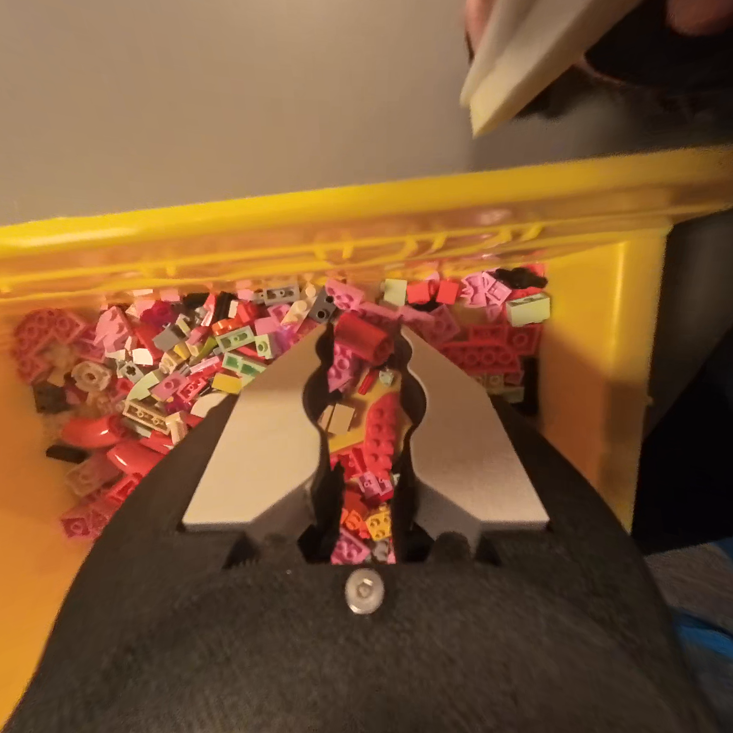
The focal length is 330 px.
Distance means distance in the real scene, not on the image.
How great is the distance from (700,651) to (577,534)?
1.681 metres

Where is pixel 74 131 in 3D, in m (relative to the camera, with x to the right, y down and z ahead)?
(-0.129, -0.105, 0.148)

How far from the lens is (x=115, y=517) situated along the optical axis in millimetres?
64

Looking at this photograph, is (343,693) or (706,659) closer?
(343,693)

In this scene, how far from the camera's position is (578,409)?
0.136 m

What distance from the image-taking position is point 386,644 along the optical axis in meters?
0.045

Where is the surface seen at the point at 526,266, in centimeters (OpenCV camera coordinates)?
(7.1, -4.5, 14.6)

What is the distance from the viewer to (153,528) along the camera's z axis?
6.3 centimetres

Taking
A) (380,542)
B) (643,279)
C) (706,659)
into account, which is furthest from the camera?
(706,659)

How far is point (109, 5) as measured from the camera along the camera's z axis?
13.5cm

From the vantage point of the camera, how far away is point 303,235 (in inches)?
2.73

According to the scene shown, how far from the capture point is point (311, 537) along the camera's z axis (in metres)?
0.175

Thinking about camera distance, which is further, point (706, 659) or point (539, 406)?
point (706, 659)

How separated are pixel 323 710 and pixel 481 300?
144 mm

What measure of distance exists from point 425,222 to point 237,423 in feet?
0.215

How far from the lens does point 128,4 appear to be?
0.135 meters

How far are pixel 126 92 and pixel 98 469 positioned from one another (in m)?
0.183

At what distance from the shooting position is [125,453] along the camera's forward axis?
0.173 metres

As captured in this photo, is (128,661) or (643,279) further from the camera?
(643,279)

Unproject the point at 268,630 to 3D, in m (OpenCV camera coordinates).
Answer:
(-0.013, 0.036, 0.047)

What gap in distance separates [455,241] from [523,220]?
0.022 m

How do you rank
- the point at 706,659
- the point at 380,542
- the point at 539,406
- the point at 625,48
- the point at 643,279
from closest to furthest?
the point at 625,48
the point at 643,279
the point at 539,406
the point at 380,542
the point at 706,659

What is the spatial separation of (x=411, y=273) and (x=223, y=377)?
103mm
